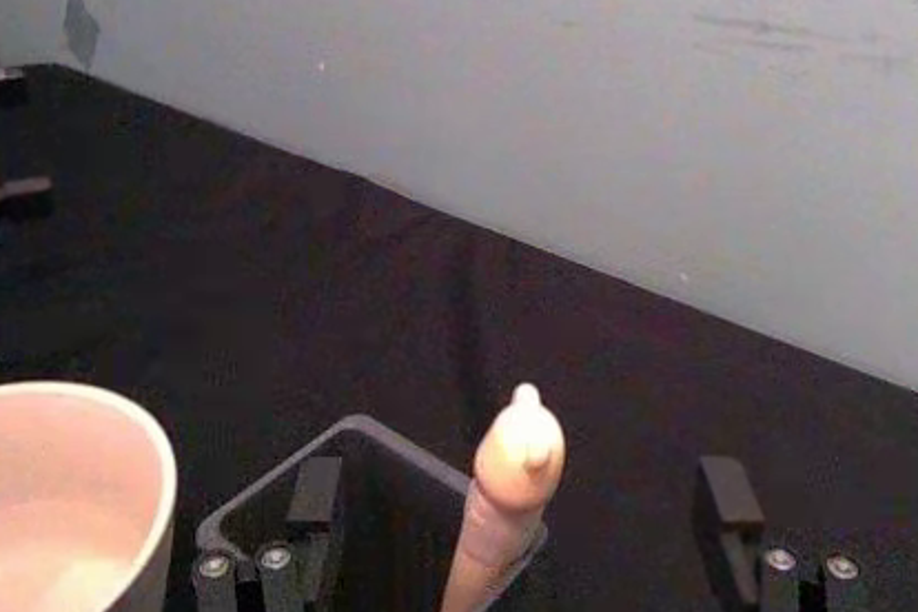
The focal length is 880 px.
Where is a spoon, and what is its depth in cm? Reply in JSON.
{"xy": [517, 442], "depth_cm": 16.6}
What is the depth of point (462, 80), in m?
0.538
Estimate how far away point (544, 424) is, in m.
0.168
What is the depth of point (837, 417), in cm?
40.0
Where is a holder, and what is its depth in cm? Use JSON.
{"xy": [269, 513], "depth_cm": 20.4}
